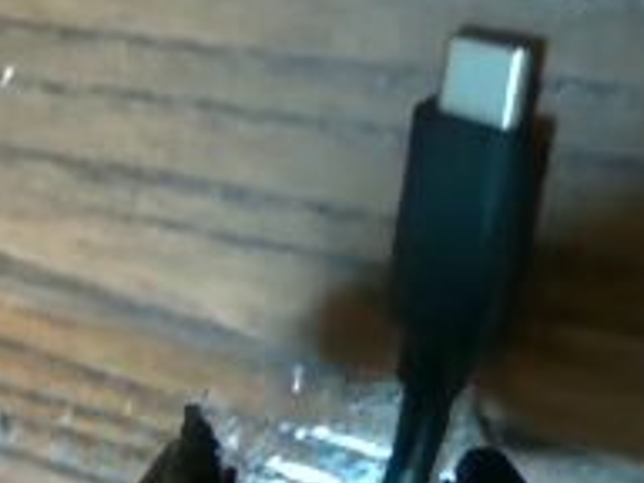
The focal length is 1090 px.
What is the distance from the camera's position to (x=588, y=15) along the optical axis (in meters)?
0.09

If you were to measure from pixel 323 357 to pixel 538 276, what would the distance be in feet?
0.08

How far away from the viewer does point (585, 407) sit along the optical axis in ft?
0.35

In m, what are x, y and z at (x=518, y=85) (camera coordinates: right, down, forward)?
(0.017, -0.014, 0.095)

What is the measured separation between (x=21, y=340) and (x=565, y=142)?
6.6 centimetres

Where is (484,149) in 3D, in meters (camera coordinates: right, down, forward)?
(0.014, -0.008, 0.096)

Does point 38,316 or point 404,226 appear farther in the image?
point 38,316

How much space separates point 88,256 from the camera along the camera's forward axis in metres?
0.12

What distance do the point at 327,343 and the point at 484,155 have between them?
0.03 metres

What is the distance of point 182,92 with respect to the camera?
0.11 meters

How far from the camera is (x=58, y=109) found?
116 mm

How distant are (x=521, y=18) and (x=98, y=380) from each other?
62mm

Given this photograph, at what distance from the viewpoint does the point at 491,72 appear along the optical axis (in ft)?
0.31

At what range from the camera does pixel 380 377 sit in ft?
0.37

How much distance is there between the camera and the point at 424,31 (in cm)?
10.0

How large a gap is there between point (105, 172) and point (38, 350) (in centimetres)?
2.4

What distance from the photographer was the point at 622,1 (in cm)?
9.3

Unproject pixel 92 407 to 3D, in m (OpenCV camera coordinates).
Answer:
(-0.025, 0.018, 0.126)
